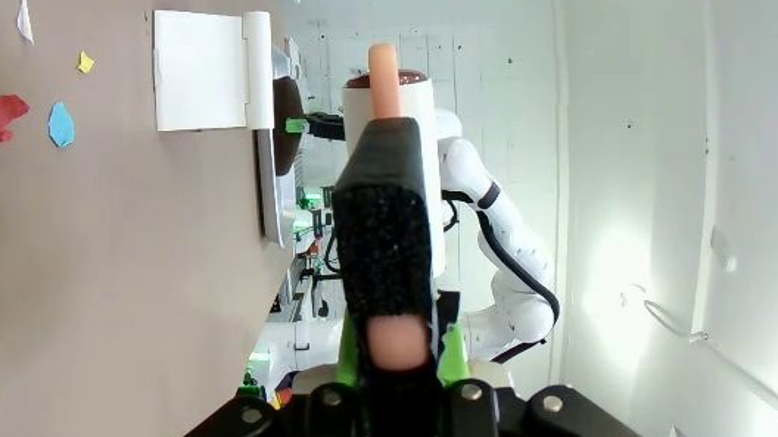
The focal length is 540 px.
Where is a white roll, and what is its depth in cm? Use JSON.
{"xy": [258, 34], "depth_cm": 46.7}
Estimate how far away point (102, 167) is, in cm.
32.2
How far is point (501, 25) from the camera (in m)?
4.135
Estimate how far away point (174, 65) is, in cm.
42.9
